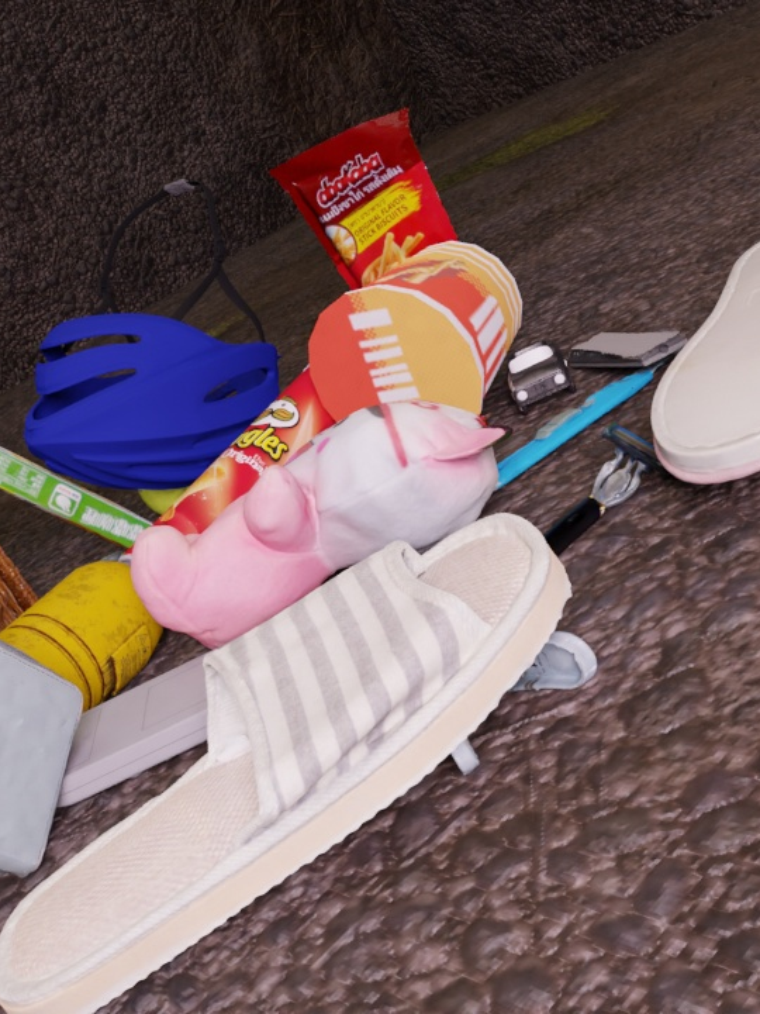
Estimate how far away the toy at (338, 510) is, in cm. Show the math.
Edge pixels: (145, 609), (504, 431)
Actual size across the line of sight ≈ 21.9 cm
Size in pixels = √((504 - 145)² + (609 - 431)²) = 401 px
Focal length ≈ 1290 px
Distance = focal length × actual size / size in pixels = 1290 × 21.9 / 401 = 70.5 cm
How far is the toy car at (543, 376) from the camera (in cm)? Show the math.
Edge pixels: (509, 389), (565, 361)
Actual size across the line of sight ≈ 4.2 cm
Size in pixels = √((565 - 509)² + (389 - 361)²) = 63 px
Distance = focal length × actual size / size in pixels = 1290 × 4.2 / 63 = 86.0 cm
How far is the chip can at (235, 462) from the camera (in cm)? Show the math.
Edge pixels: (309, 371), (156, 526)
Actual size across the line of sight ≈ 14.9 cm
Size in pixels = √((309 - 156)² + (526 - 371)²) = 218 px
Distance = focal length × actual size / size in pixels = 1290 × 14.9 / 218 = 88.2 cm
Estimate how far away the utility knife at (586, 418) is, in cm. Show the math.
Edge pixels: (498, 480), (658, 365)
Actual size across the line of sight ≈ 11.9 cm
Size in pixels = √((658 - 498)² + (480 - 365)²) = 197 px
Distance = focal length × actual size / size in pixels = 1290 × 11.9 / 197 = 77.9 cm
